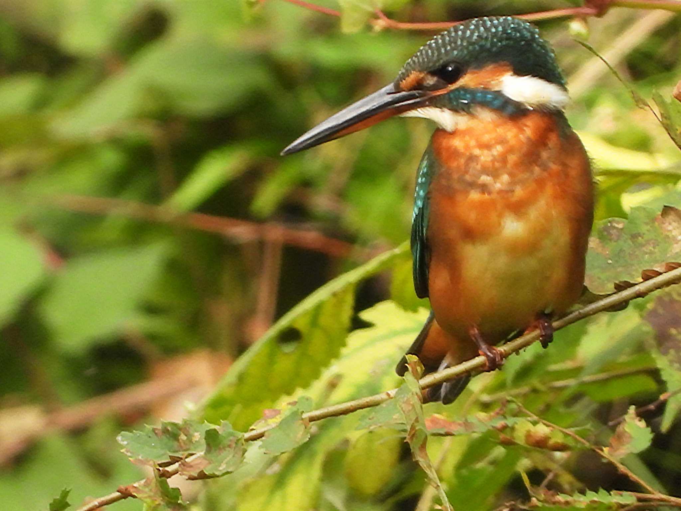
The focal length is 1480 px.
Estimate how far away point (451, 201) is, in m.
0.441
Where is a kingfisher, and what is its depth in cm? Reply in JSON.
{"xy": [486, 188], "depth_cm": 43.4}
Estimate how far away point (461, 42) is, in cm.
43.9
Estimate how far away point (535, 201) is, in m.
0.427
